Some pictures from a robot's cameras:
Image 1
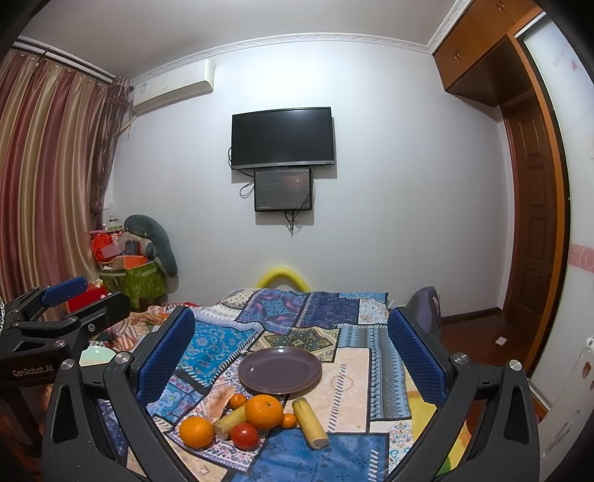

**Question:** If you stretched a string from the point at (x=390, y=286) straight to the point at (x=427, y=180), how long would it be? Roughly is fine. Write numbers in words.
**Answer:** eighty-five centimetres

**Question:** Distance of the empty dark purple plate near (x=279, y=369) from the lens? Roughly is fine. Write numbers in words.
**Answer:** fifty centimetres

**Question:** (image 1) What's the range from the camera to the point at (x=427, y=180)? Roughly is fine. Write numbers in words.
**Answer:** one hundred forty-five centimetres

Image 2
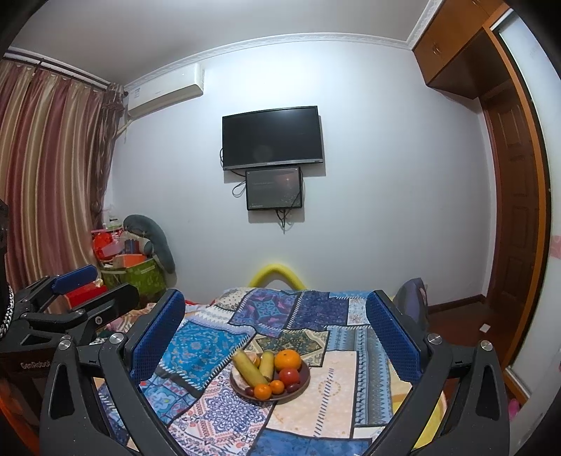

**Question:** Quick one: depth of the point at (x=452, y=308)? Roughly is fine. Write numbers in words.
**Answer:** one hundred forty-three centimetres

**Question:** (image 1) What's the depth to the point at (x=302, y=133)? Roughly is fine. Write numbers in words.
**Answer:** one hundred forty-five centimetres

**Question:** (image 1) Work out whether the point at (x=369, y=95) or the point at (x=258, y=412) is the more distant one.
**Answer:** the point at (x=369, y=95)

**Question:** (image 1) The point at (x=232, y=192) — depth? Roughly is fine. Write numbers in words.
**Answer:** one hundred sixty-three centimetres

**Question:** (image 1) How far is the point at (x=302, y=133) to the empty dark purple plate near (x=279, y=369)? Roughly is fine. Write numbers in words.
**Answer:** one hundred forty-four centimetres

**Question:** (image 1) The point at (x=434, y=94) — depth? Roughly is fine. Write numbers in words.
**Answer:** one hundred thirty-two centimetres

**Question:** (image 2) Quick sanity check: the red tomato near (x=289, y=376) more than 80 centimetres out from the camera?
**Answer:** no

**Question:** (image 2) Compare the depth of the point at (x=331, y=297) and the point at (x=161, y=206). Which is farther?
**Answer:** the point at (x=161, y=206)

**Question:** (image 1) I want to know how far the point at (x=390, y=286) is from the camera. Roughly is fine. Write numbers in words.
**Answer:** one hundred sixty centimetres

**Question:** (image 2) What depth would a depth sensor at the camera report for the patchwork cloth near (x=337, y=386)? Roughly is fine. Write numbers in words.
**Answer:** forty centimetres

